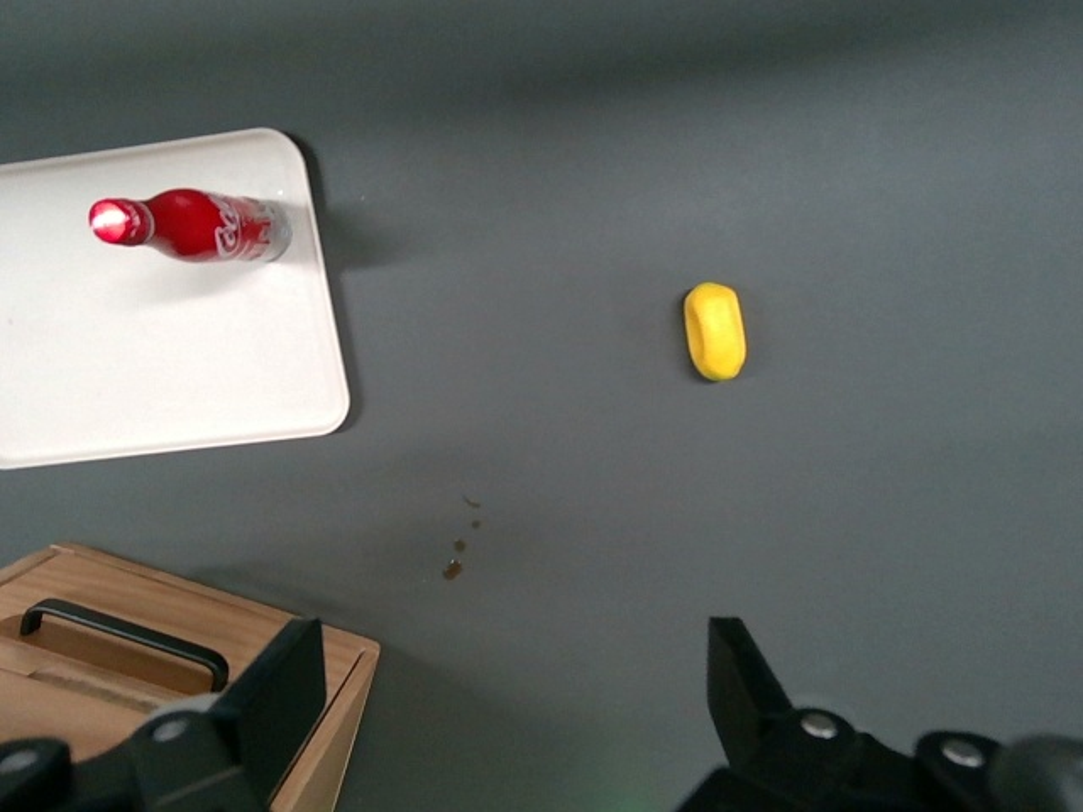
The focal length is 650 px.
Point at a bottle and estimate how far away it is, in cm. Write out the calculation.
Location: (197, 227)
Edges: (190, 190), (190, 261)
Apparent size = 261 - 190 = 71 px
Real size ≈ 4.8 cm
Depth = focal length * real size / apparent size = 650 * 4.8 / 71 = 43.9 cm
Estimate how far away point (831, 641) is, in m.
0.626
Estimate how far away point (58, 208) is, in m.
0.564
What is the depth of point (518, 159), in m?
0.541
